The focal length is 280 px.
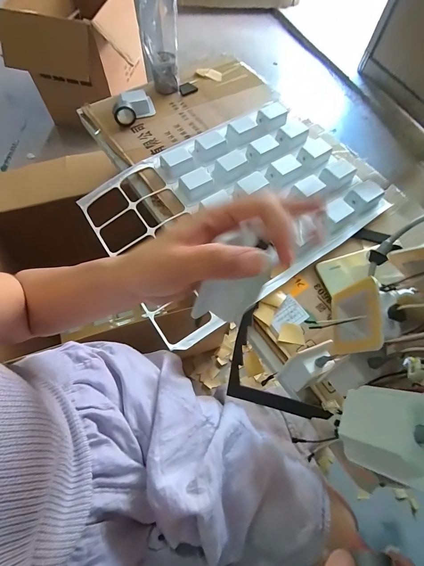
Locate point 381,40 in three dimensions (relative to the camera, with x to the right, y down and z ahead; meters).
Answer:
(0.901, -1.287, 1.504)

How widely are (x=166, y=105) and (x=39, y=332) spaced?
0.576 metres

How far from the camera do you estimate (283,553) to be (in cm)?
34.5

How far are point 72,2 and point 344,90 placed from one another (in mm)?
1456

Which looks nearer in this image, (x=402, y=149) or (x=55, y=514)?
(x=55, y=514)

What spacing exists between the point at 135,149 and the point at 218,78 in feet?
1.003

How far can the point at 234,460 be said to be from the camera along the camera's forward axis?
366 millimetres

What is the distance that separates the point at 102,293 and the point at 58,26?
131.0cm

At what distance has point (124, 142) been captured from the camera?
0.597 meters

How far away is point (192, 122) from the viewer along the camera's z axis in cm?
63.2

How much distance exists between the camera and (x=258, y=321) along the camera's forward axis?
0.450 m

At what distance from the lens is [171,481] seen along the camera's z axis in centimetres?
32.5

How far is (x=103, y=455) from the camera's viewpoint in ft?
1.088

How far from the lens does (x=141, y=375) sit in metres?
0.432

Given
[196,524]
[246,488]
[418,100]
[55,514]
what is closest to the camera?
[55,514]

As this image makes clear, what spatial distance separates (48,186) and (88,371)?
0.711 m

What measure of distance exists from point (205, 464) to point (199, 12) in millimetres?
2356

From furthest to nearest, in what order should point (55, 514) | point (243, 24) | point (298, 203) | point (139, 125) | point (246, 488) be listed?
point (243, 24) > point (139, 125) > point (298, 203) > point (246, 488) > point (55, 514)

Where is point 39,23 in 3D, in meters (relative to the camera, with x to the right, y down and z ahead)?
(-0.628, -0.943, 1.030)

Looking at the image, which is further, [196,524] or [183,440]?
[183,440]

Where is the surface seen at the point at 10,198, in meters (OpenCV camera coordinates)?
(-0.619, -0.259, 0.871)

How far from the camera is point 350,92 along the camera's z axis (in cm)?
165.0

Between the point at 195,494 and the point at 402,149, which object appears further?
the point at 402,149
